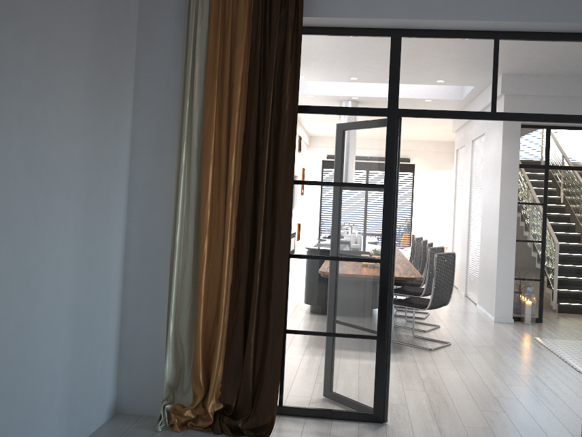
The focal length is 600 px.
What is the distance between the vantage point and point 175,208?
13.2ft

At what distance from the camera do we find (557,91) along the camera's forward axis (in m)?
3.98

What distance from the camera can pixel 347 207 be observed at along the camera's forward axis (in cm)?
416

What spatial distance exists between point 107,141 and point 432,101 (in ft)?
7.07

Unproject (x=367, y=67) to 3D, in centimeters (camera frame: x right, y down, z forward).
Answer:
(53, -105, 412)

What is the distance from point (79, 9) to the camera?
3267 mm

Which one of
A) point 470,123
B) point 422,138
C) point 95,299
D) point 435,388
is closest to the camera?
point 95,299

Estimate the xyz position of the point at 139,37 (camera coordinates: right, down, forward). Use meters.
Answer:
(-1.03, -1.23, 4.08)

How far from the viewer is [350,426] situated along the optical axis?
408 centimetres

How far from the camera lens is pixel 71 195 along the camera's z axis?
131 inches

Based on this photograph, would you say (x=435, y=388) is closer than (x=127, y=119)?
No

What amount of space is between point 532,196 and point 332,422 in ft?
17.5

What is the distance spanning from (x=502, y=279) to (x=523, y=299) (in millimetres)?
398

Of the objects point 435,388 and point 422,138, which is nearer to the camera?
point 435,388

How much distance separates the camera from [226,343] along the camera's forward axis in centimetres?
395

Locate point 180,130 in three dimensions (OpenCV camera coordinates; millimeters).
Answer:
(-735, -587, 4012)

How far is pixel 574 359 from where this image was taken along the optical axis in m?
6.14

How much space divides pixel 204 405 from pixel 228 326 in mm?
521

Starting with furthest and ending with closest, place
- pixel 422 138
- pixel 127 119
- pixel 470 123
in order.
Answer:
pixel 422 138 → pixel 470 123 → pixel 127 119

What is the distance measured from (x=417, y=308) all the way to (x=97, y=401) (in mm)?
3642

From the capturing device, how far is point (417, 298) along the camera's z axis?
6869 millimetres

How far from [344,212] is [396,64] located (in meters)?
1.08
